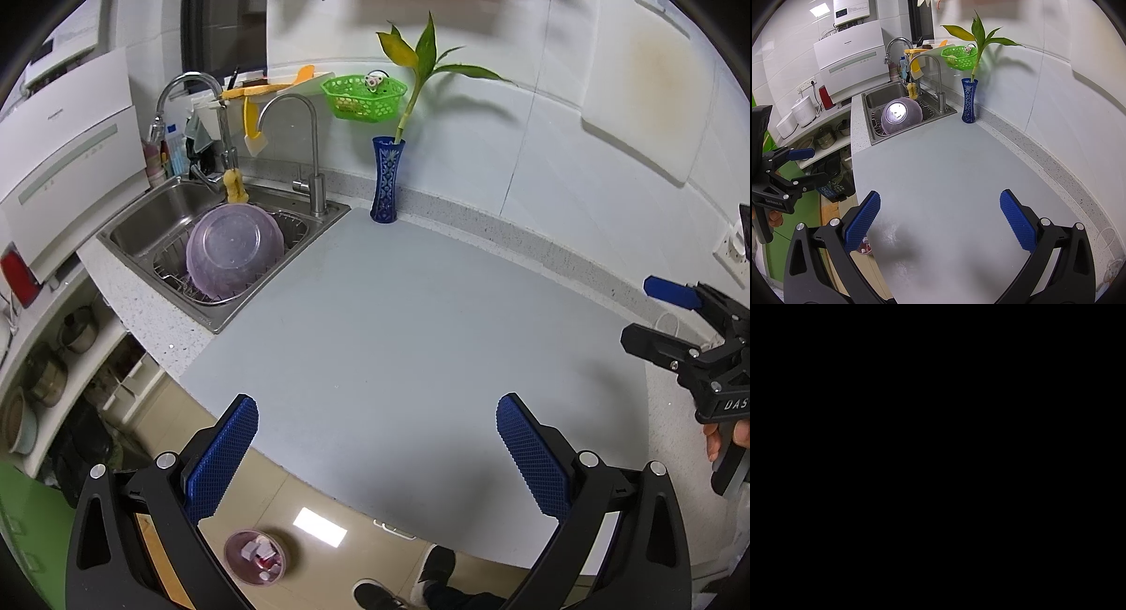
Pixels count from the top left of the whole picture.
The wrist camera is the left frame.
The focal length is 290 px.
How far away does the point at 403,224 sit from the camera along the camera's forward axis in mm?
579

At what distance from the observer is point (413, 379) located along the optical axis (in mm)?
357

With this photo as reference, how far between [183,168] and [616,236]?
50.18 inches

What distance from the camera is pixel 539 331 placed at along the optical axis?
16.50 inches

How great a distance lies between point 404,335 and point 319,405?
0.151 meters

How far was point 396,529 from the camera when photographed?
0.804 ft

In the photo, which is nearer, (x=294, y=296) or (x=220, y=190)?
(x=294, y=296)

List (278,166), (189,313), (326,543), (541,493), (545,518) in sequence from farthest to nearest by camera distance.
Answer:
(326,543) > (278,166) > (189,313) > (545,518) > (541,493)

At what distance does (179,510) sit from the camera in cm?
4.5

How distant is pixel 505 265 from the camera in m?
0.518

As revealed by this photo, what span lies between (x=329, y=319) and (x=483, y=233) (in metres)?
0.369

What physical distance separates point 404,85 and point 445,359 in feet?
1.523

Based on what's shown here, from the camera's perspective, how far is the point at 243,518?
825 mm

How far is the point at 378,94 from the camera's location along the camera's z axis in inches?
17.06

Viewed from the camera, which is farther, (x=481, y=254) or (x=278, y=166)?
(x=278, y=166)

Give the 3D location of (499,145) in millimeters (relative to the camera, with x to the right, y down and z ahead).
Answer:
(220, -311, 421)

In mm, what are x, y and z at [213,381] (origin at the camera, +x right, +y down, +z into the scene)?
(-218, 83, 331)
